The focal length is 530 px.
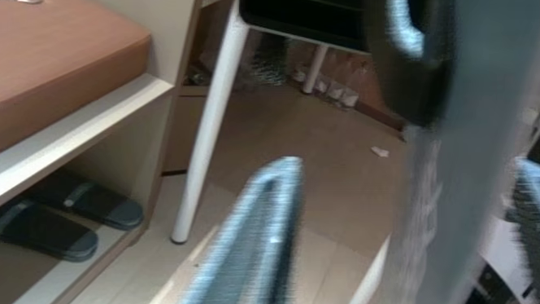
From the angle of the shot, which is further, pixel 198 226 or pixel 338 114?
pixel 338 114

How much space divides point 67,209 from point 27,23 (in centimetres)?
43.9

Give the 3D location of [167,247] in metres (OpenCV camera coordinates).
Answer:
(-0.241, 0.235, 1.329)

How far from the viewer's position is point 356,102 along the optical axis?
207.7 centimetres

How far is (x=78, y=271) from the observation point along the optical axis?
1.127 meters

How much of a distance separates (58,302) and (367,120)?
135.0 cm

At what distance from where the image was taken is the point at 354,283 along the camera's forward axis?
1.382m

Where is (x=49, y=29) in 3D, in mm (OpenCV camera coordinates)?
(-347, -192, 937)

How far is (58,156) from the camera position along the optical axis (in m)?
0.838

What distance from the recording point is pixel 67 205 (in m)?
1.212

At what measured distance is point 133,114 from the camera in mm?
1000

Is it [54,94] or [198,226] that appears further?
[198,226]

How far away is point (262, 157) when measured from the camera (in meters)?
1.716

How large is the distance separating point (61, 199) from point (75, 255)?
5.91 inches

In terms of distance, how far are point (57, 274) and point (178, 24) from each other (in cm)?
54.0

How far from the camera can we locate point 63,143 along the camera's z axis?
0.861m

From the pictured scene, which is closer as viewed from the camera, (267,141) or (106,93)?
(106,93)
